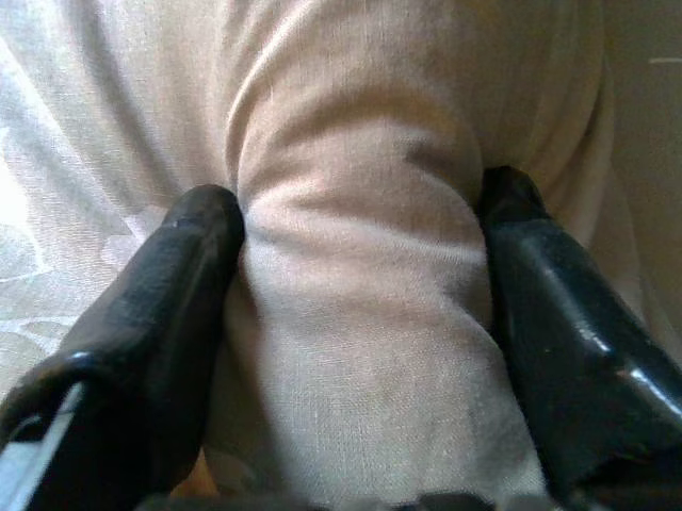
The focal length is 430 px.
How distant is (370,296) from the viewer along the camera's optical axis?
6.5 centimetres

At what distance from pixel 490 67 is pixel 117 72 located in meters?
0.077

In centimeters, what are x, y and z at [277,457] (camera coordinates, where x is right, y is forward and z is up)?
(-0.9, 6.4, -3.1)

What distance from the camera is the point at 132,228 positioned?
3.73 inches

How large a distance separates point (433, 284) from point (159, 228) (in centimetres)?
4.7

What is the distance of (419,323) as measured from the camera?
64 mm

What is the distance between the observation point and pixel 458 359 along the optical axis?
0.206 feet

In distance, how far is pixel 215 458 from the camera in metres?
0.068

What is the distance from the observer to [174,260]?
2.52 inches

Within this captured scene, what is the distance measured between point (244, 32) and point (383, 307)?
54 millimetres

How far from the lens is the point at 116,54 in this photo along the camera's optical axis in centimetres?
9.1

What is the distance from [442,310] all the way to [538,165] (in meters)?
0.056

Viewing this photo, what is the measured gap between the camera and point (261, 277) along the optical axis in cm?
7.3

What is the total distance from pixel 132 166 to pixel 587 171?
0.110 m

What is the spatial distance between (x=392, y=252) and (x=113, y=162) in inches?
2.64

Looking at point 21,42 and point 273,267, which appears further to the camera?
point 21,42

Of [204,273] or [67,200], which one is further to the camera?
[67,200]

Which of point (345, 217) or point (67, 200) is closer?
point (345, 217)

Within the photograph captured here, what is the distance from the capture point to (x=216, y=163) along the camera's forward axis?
0.295 ft

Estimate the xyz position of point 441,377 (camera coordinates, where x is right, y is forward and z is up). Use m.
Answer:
(0.015, 0.062, -0.018)

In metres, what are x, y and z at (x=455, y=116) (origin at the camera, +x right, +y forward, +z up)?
(0.020, 0.074, 0.024)
